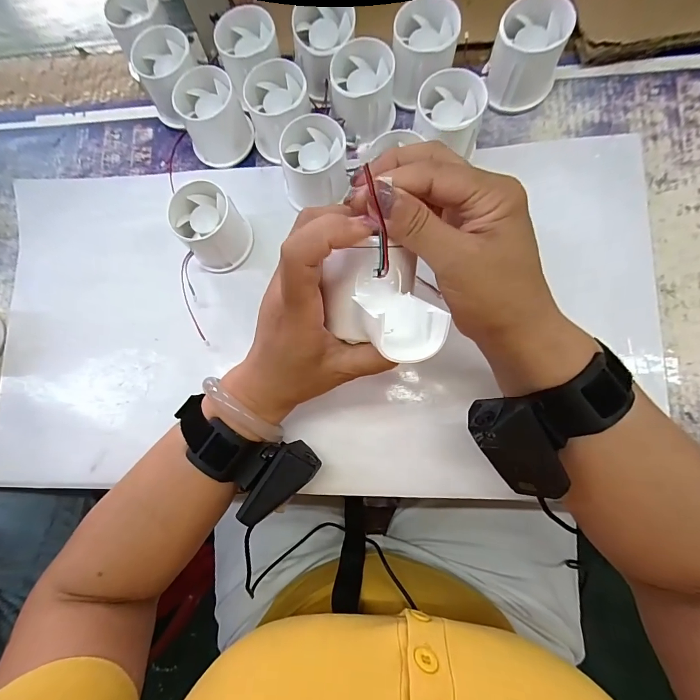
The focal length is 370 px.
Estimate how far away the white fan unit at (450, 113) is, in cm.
30.1
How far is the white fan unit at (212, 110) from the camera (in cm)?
32.6
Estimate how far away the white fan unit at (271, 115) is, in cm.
31.6
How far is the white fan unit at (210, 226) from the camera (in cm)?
31.4
